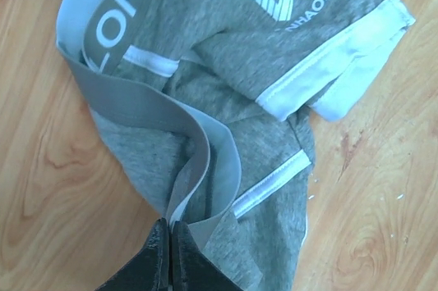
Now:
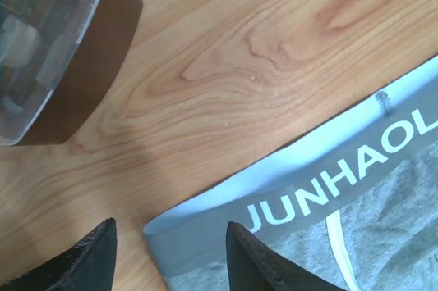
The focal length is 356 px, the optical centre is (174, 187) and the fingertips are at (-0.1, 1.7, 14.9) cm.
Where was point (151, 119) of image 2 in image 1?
[25, 260]
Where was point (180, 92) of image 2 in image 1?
[31, 228]
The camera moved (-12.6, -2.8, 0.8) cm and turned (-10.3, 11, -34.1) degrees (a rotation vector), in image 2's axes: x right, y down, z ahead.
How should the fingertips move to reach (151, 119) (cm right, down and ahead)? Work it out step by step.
Match in image 1: (25, 260)
Lens distortion: small
With the camera's turn undone = (25, 260) rotated by (10.3, -11, 34.1) degrees = (-59, 75)
Disparity in x = -59 - 151 = -210 px
Pixels from centre = -59 - 174 = -233 px
Depth = (focal length · move right - pixels from centre · move ahead) / disparity = (356 · (-12.6) - (-233) · 0.8) / (-210) = (-4485.6 - (-186.4)) / (-210) = -4299.2 / (-210) = 20.5 cm
Right of the camera = (x - centre x) · depth / focal length = (151 - 174) · 20.5 / 356 = -1.3 cm
Down from the camera = (y - centre y) · depth / focal length = (119 - 187) · 20.5 / 356 = -3.9 cm
From the fingertips = (right, down, depth) - fingertips = (-1.3, -3.9, 20.5) - (-0.1, 1.7, 14.9) = (-1.2, -5.6, 5.6) cm
Would closing now pinch that exact spot? no
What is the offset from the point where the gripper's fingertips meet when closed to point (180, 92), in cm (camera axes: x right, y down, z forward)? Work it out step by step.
Match in image 1: (31, 228)
Lens distortion: small
With the camera's turn undone = (31, 228) rotated by (10.3, -11, 34.1) degrees = (-34, 49)
Disparity in x = -34 - 180 = -214 px
Pixels from centre = -34 - 174 = -208 px
Depth = (focal length · move right - pixels from centre · move ahead) / disparity = (356 · (-12.6) - (-208) · 0.8) / (-214) = (-4485.6 - (-166.4)) / (-214) = -4319.2 / (-214) = 20.2 cm
Right of the camera = (x - centre x) · depth / focal length = (180 - 174) · 20.2 / 356 = 0.3 cm
Down from the camera = (y - centre y) · depth / focal length = (92 - 187) · 20.2 / 356 = -5.4 cm
From the fingertips = (right, down, depth) - fingertips = (0.3, -5.4, 20.2) - (-0.1, 1.7, 14.9) = (0.4, -7.1, 5.3) cm
Would closing now pinch that exact spot? no
